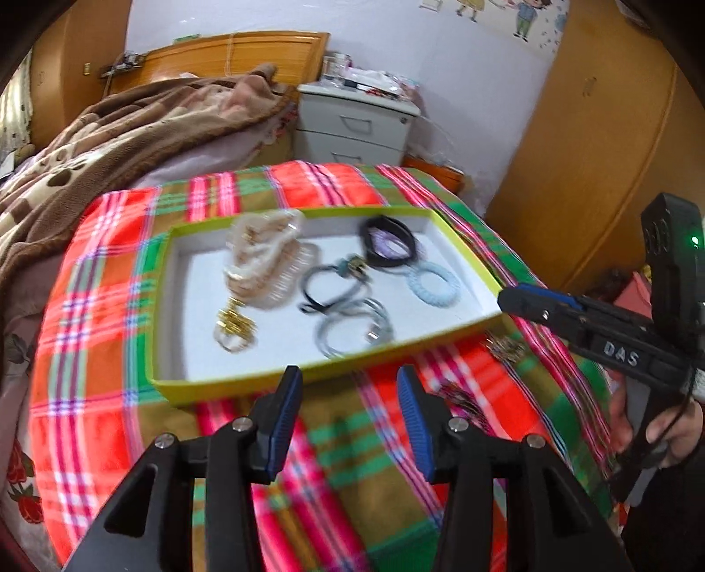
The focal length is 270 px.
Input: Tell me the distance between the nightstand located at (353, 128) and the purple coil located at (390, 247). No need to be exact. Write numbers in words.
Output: Seventy-two centimetres
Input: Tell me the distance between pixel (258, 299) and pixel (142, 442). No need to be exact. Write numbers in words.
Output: Fourteen centimetres
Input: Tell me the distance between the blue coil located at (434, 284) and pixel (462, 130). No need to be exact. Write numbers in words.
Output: One hundred twenty-seven centimetres
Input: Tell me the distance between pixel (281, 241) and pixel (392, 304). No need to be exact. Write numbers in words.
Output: Ten centimetres
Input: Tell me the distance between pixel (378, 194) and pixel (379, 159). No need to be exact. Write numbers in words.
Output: Sixty-two centimetres
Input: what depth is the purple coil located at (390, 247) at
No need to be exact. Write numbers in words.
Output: Twenty-eight centimetres
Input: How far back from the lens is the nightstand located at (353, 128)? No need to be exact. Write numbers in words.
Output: Seventy-seven centimetres
